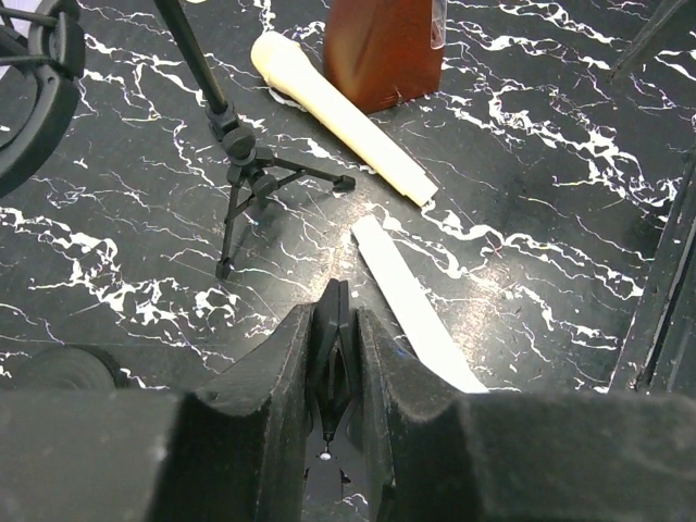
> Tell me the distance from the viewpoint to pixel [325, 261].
16.6 in
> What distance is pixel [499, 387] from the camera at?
15.7 in
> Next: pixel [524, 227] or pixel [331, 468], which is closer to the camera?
Pixel [331, 468]
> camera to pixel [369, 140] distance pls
16.3 in
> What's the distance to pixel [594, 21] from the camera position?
18.8 in
